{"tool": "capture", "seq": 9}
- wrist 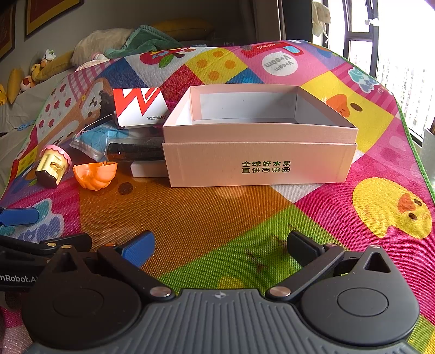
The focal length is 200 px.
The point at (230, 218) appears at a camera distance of 6.9 inches.
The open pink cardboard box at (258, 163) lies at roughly 7.6 inches from the camera.
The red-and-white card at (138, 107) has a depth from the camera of 10.5 inches.
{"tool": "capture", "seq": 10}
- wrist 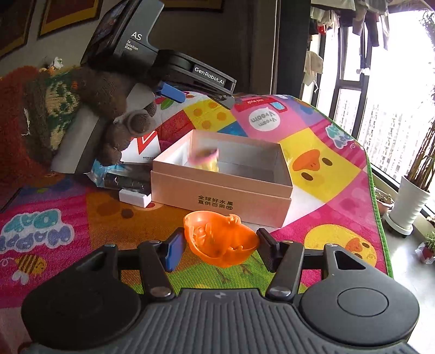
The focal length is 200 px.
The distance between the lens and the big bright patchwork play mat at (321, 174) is 17.3 inches.
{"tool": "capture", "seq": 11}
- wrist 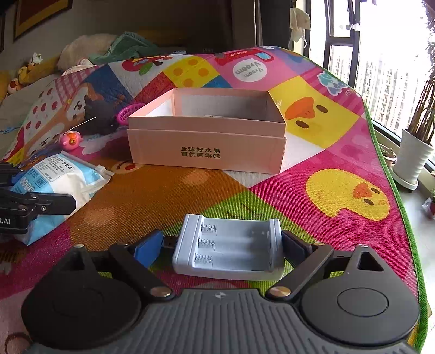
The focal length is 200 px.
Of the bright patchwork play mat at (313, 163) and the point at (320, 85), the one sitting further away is the point at (320, 85).
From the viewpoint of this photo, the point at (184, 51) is 29.1 inches away.
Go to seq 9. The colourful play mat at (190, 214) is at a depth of 7.1 inches.
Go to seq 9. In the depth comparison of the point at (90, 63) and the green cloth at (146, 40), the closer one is the point at (90, 63).
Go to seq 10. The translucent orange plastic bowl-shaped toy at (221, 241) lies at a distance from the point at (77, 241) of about 7.4 inches.
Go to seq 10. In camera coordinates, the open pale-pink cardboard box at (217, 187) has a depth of 10.5 inches.
